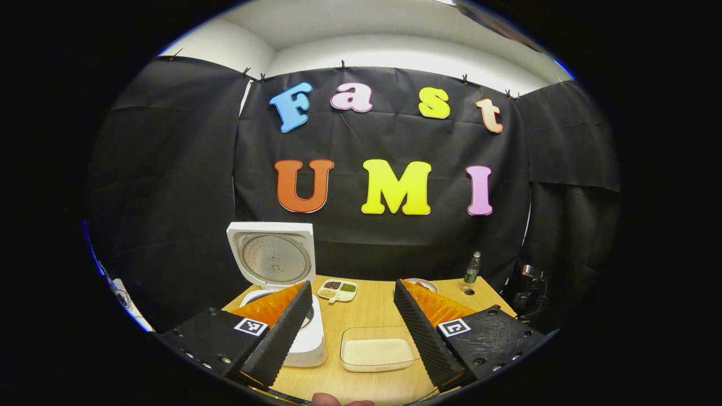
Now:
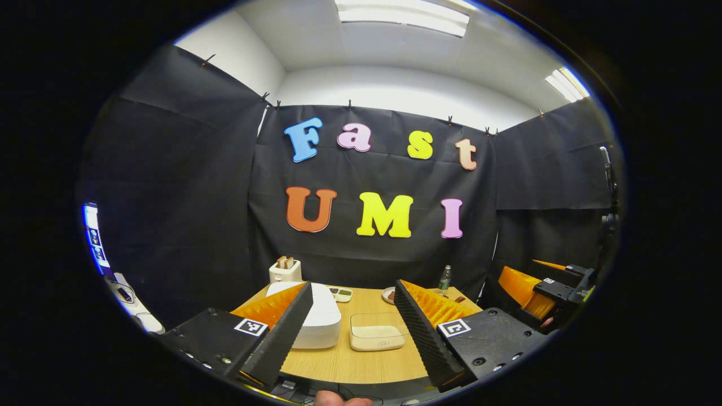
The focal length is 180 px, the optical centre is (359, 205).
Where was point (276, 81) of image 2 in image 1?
[264, 60]
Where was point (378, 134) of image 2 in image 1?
[381, 92]
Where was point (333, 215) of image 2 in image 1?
[331, 189]
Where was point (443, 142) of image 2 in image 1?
[460, 101]
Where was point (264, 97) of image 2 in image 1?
[245, 72]
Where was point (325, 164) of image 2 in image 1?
[318, 130]
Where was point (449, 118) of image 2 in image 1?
[463, 77]
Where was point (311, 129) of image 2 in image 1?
[300, 95]
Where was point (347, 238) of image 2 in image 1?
[350, 218]
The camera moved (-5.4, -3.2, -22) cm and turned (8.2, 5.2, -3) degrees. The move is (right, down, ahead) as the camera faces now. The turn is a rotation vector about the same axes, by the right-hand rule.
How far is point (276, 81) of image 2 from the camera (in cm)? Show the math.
Match in image 1: (264, 60)
Lens distortion: too large to triangulate
Estimated depth ≈ 111.5 cm
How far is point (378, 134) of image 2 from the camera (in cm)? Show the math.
Match in image 1: (381, 92)
Lens distortion: too large to triangulate
Estimated depth ≈ 110.4 cm
